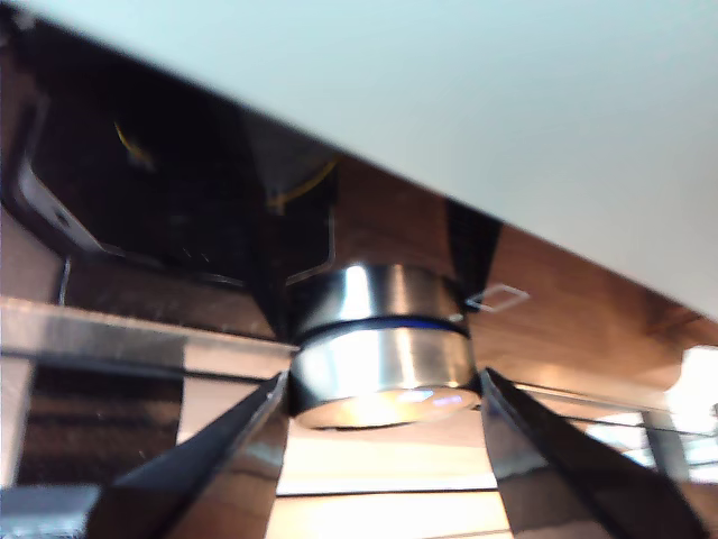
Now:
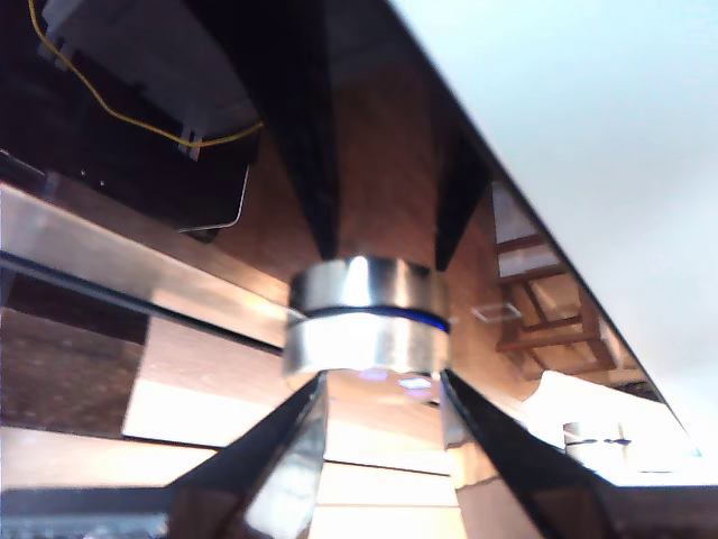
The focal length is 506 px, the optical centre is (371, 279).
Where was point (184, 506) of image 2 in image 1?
on the gripper
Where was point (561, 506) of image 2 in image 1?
on the gripper
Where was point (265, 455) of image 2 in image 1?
on the gripper
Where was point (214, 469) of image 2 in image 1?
on the gripper
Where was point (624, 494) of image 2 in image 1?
on the gripper
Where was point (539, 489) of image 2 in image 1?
on the gripper
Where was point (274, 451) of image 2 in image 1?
on the gripper
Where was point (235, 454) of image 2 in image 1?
on the gripper
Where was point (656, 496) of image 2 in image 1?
on the gripper
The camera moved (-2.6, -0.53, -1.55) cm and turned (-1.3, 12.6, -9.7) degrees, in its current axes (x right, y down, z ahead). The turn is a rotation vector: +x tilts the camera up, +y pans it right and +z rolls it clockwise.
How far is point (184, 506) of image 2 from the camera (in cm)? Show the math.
Match in image 1: it moves with the camera, so can't triangulate
Depth ~ 5.8 cm
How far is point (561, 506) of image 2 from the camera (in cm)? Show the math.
Match in image 1: it moves with the camera, so can't triangulate
Depth ~ 6.6 cm
